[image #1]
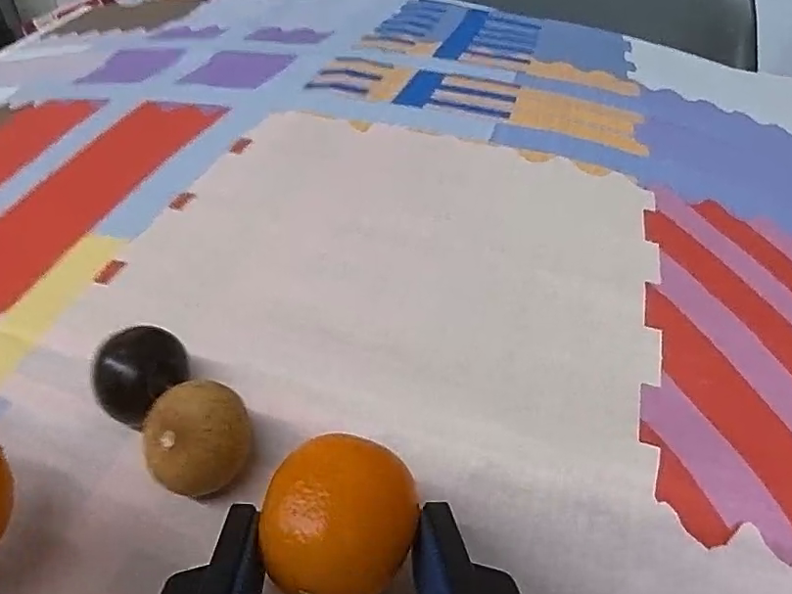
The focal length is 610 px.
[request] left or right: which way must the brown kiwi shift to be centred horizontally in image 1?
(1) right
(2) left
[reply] 1
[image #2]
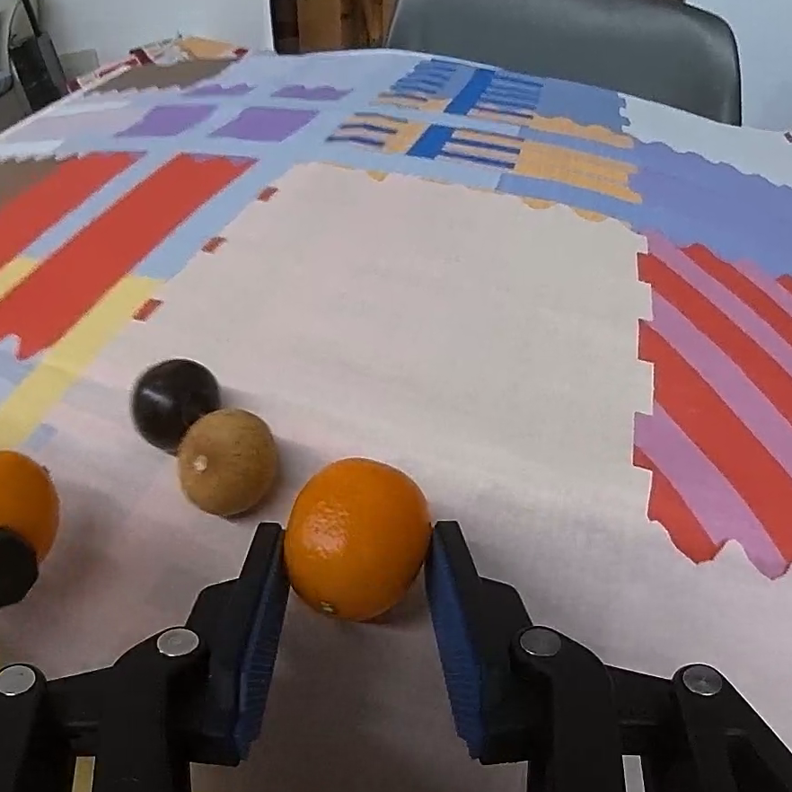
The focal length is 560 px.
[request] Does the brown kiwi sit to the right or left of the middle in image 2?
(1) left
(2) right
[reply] 1
